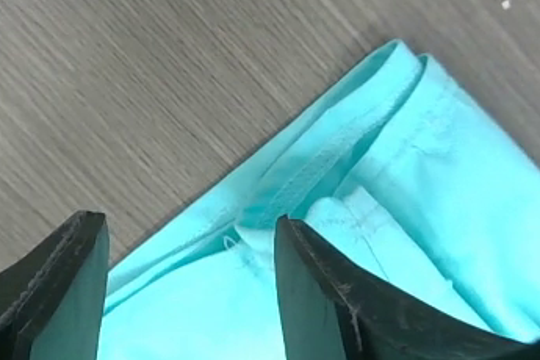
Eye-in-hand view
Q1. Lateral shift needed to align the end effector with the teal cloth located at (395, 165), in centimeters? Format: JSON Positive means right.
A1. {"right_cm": 7.2}

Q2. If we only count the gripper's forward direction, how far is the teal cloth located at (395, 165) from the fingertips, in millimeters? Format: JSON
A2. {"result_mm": 56}

